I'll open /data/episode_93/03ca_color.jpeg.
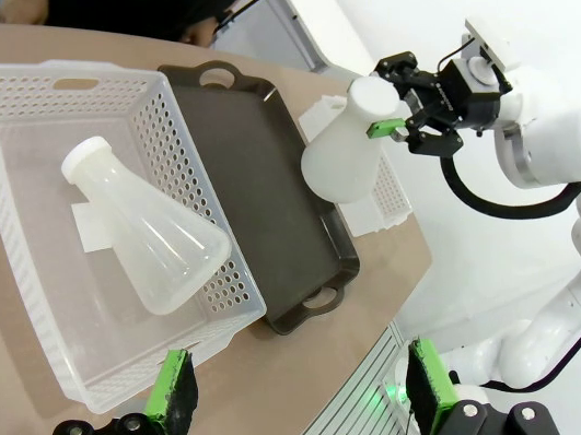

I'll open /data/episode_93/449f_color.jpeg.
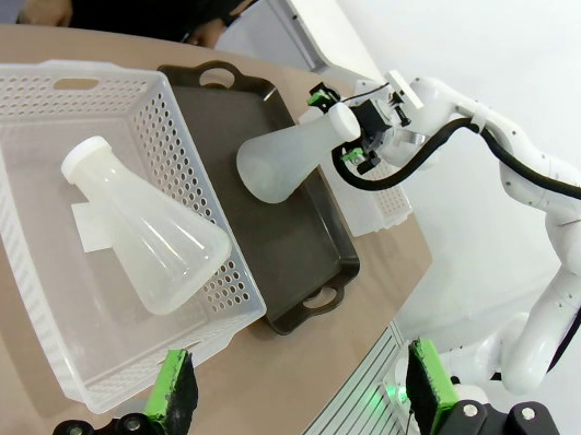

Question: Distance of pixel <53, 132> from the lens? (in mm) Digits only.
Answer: 356

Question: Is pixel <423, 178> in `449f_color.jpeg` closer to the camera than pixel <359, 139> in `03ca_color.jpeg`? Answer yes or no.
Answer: no

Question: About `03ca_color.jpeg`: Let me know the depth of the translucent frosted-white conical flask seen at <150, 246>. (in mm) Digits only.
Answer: 331

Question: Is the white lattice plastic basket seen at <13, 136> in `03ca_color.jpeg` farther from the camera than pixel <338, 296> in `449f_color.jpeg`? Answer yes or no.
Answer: no

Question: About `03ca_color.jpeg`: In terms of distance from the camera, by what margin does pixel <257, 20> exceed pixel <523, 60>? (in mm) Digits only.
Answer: 762

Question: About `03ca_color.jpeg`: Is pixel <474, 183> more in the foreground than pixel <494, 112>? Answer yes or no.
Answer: no

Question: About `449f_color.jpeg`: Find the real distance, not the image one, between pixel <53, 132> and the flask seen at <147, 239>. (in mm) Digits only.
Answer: 167

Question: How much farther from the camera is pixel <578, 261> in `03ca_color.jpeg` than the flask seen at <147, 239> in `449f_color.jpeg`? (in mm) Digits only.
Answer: 960

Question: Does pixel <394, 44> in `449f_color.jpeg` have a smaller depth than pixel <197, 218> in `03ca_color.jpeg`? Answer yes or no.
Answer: no

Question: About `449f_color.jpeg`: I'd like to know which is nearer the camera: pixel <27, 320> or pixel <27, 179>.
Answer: pixel <27, 320>

